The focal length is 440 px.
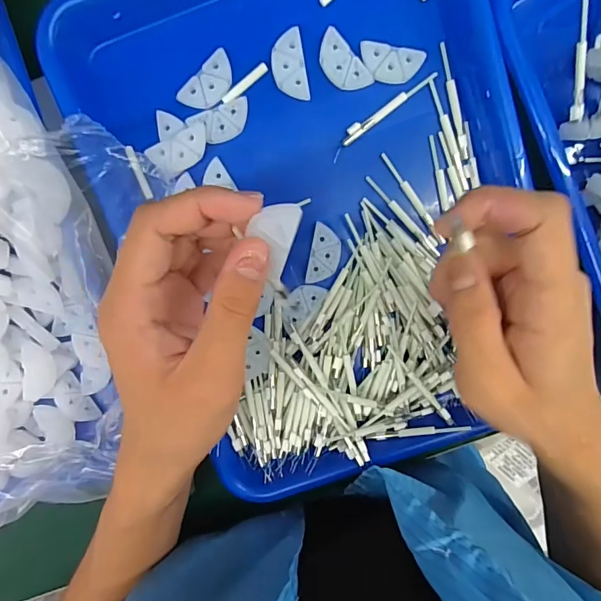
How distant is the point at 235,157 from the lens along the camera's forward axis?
0.286 m

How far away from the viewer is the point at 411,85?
0.282m

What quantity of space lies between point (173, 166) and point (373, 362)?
18.0 centimetres

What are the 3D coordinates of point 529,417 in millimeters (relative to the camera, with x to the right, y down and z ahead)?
(108, 55, 206)

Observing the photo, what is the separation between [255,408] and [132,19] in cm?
25.2

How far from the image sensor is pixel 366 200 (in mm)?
293

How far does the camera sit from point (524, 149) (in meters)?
0.269

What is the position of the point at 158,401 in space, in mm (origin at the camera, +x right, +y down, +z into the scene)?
(-62, 44, 189)

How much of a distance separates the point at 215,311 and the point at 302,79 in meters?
0.175

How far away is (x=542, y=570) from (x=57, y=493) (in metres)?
0.296

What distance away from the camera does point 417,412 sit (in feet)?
1.012

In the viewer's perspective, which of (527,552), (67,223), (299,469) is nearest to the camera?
(527,552)

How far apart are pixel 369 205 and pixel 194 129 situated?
4.69 inches

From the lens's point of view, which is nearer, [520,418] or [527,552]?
[520,418]

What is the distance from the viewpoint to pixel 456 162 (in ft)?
0.951

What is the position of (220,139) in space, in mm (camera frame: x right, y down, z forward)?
(-50, -100, 281)

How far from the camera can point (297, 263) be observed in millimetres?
296

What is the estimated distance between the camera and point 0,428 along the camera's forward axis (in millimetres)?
289

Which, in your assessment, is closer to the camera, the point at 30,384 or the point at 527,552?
the point at 527,552

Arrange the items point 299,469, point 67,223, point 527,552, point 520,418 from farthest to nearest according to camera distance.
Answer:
point 299,469
point 67,223
point 527,552
point 520,418

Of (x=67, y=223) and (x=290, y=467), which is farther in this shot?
(x=290, y=467)

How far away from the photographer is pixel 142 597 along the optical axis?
0.233 m

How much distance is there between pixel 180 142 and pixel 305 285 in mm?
117
